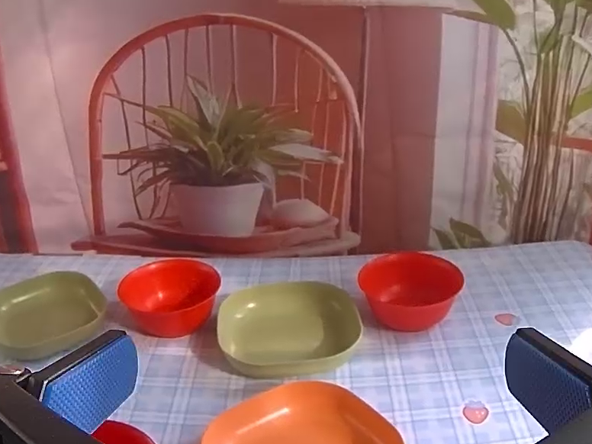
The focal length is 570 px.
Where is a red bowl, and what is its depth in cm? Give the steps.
Location: (433, 284)
Opposite edges: (363, 292), (458, 292)
Apparent size = 458 − 363 = 95 px
Physical size ≈ 10.9 cm
Depth = focal length × physical size ÷ apparent size = 570 × 10.9 ÷ 95 = 65.4 cm
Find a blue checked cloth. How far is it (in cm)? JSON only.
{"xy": [438, 381], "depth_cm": 54.4}
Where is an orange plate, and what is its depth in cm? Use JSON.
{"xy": [307, 432], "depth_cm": 48.0}
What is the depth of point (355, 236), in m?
0.931
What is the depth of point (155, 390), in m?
0.534
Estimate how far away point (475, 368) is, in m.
0.557
